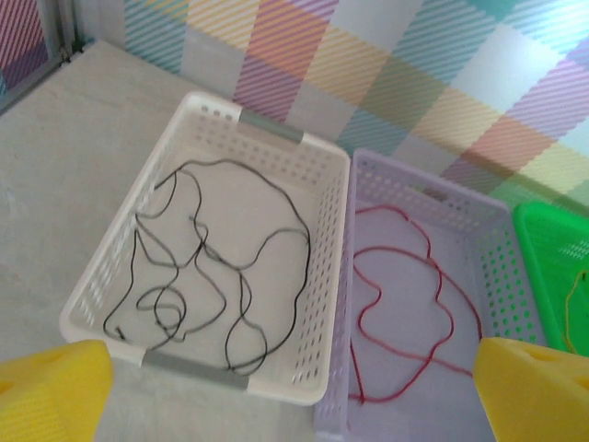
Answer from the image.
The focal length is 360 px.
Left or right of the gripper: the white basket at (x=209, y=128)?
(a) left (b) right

a

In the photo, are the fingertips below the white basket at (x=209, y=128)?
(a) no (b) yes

b

